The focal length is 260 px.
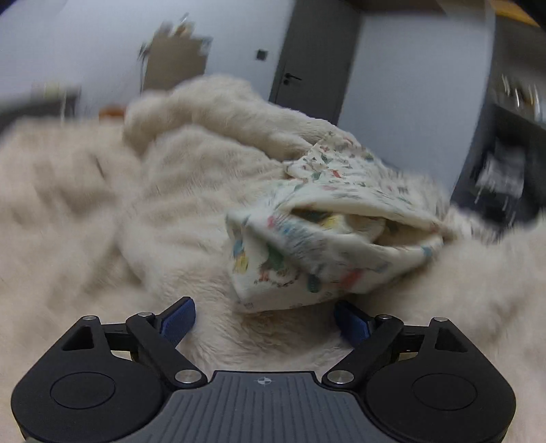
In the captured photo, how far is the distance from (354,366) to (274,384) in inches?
0.99

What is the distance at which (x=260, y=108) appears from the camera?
0.482 metres

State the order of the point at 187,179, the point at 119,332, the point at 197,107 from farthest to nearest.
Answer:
the point at 197,107, the point at 187,179, the point at 119,332

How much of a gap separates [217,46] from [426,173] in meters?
1.821

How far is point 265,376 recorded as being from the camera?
65 millimetres

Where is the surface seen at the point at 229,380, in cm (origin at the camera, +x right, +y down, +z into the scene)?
(-1.1, 3.7, 6.2)

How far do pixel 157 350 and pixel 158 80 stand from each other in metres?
1.508

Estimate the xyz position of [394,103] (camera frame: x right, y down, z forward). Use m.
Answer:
(1.060, -1.183, 1.744)

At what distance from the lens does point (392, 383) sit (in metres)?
0.056

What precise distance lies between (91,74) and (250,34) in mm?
1183

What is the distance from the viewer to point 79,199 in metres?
0.345

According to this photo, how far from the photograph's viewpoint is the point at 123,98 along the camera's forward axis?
1.343 meters

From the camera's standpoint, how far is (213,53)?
1.441 m

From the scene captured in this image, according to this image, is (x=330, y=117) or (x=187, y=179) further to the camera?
(x=330, y=117)

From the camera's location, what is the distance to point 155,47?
0.977 m

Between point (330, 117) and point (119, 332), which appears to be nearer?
point (119, 332)

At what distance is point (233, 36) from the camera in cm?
141.2
